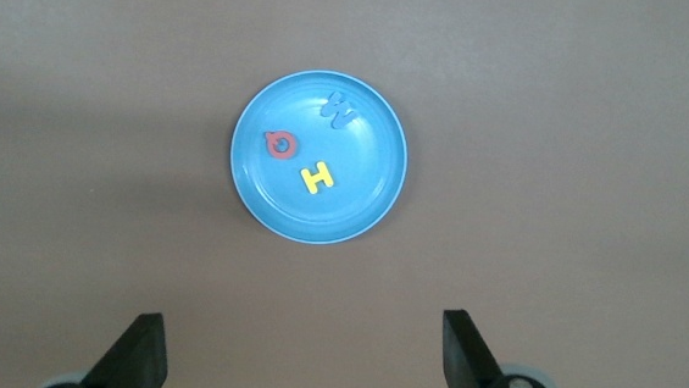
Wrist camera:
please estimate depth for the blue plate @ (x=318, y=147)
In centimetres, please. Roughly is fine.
55 cm
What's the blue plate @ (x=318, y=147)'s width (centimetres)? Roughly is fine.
20 cm
